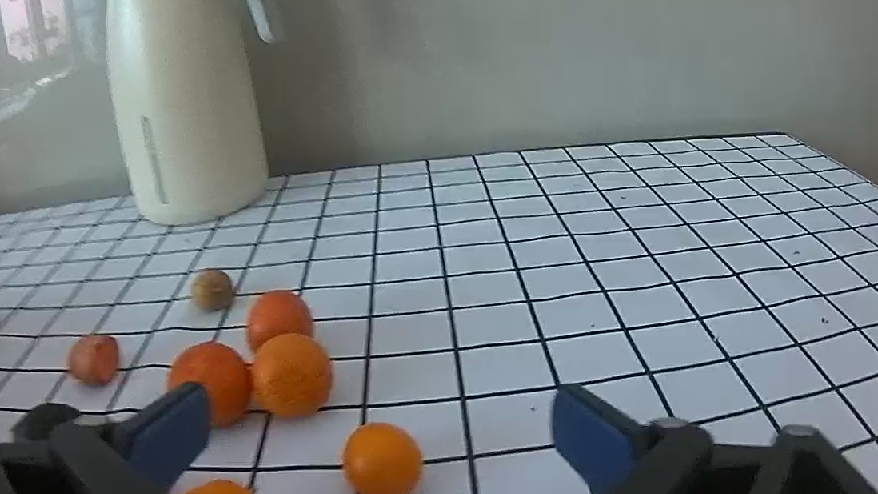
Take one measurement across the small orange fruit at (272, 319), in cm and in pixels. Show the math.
Physical size: about 3.3 cm
Opposite edges: (246, 327), (308, 309)
Size in the image = sqrt((308 - 246)^2 + (327 - 309)^2) = 65 px
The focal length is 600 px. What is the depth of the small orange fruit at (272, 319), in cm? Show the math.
Distance = focal length * physical size / size in the image = 600 * 3.3 / 65 = 30.5 cm
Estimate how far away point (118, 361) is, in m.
0.32
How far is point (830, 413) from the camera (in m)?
0.21
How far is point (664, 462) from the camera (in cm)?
7.7
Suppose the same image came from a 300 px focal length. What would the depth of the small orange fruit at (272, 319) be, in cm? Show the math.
Distance = focal length * physical size / size in the image = 300 * 3.3 / 65 = 15.2 cm
